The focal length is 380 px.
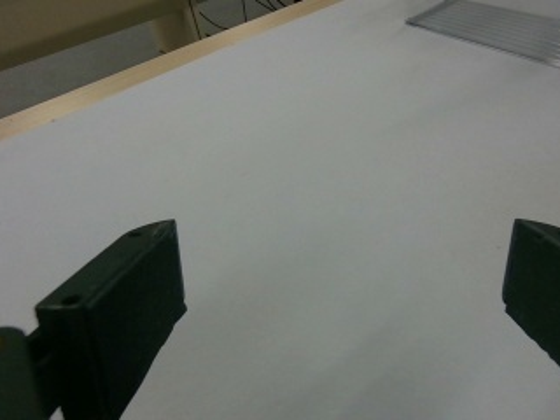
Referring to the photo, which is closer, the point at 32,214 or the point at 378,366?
the point at 378,366

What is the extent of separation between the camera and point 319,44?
0.416m

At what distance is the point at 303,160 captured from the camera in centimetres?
28.3

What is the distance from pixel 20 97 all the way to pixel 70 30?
0.619 metres

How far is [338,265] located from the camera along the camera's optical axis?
21.5 cm

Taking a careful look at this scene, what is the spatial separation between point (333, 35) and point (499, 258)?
12.83 inches

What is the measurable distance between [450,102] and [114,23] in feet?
5.112

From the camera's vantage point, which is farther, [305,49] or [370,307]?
[305,49]

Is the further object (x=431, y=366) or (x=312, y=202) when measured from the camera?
(x=312, y=202)

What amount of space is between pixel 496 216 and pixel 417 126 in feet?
0.338

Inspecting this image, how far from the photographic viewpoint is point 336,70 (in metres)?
0.371

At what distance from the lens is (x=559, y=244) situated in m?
0.076

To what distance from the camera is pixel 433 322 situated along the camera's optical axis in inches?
7.21

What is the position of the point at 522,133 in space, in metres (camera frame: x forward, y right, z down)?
(0.274, 0.185, -0.058)

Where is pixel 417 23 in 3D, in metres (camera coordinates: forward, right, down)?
(0.415, 0.155, -0.211)

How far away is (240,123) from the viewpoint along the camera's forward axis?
0.327m

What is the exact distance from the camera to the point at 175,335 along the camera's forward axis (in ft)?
0.650
